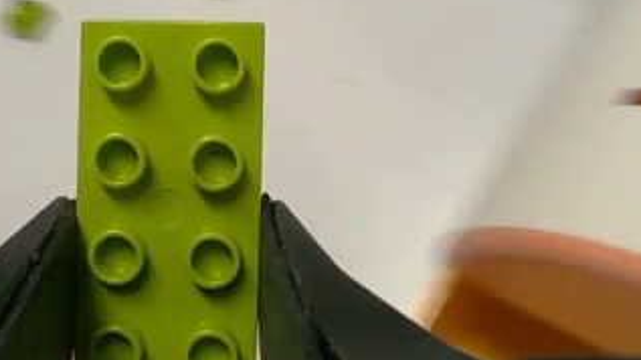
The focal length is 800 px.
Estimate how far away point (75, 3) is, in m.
0.741
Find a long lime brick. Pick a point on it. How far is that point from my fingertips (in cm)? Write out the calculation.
Where the fingertips would meet: at (171, 219), depth ≈ 14.9 cm
Long lime brick: at (170, 205), depth ≈ 13.4 cm
Forward = object depth - fingertip depth = 13.4 - 14.9 = -1.5 cm
Right of the fingertips ≈ 0.1 cm
Down from the fingertips ≈ -0.4 cm
Straight-line distance = sqrt(forward^2 + right^2 + down^2) = sqrt((-1.5)^2 + 0.1^2 + (-0.4)^2) = 1.6 cm
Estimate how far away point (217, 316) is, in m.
0.132
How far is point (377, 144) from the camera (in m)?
0.553
